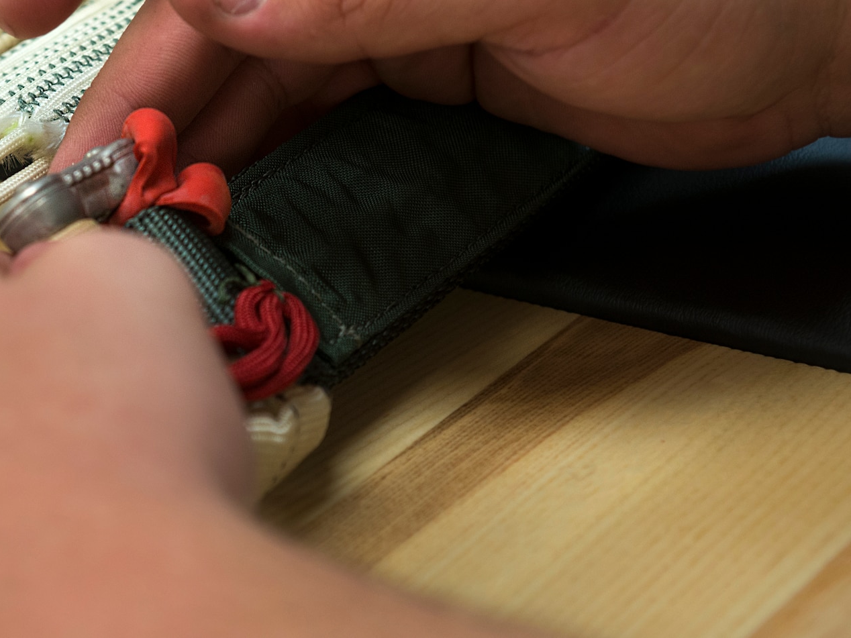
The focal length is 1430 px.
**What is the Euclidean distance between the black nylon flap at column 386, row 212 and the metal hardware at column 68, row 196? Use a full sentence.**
The Euclidean distance from the black nylon flap at column 386, row 212 to the metal hardware at column 68, row 196 measures 6.8 cm.

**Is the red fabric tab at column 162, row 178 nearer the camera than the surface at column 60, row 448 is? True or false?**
false

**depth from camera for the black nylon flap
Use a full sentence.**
Measured from the camera, the black nylon flap is 29.9 cm away.

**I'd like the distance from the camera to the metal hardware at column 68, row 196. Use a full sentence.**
From where the picture was taken, the metal hardware at column 68, row 196 is about 27.3 cm away.

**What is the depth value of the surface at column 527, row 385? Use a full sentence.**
From the viewpoint of this photo, the surface at column 527, row 385 is 28.4 cm away.

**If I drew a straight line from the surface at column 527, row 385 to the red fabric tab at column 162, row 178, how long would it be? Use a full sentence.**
A straight line from the surface at column 527, row 385 to the red fabric tab at column 162, row 178 would be 8.3 cm long.

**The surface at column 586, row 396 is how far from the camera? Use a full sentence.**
The camera is separated from the surface at column 586, row 396 by 27.9 cm.

